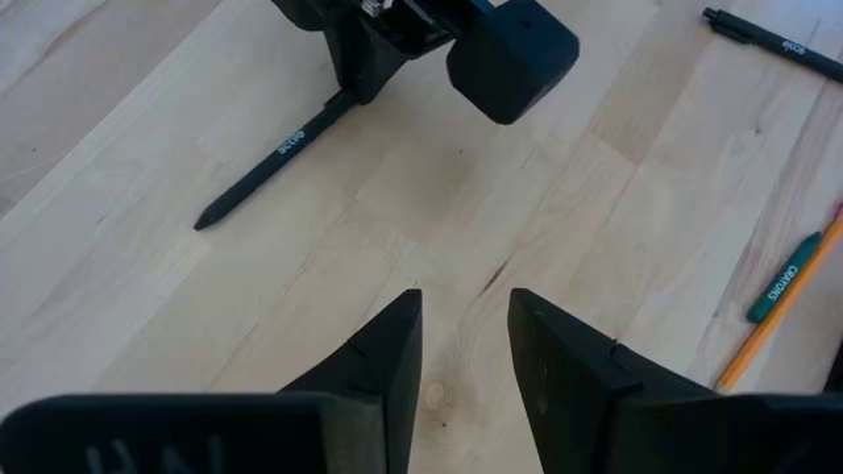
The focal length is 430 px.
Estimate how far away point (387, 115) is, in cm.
27.0
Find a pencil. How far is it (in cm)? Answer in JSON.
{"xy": [794, 289], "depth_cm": 29.2}
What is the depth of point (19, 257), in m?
0.22
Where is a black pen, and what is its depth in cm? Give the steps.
Pixel: (344, 100)
Opposite edges: (195, 229), (352, 93)
Size in pixels = sqrt((352 - 195)^2 + (229 - 93)^2) = 208 px
True size ≈ 12.2 cm
Distance = focal length * true size / size in pixels = 430 * 12.2 / 208 = 25.2 cm
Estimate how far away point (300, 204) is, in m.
0.25
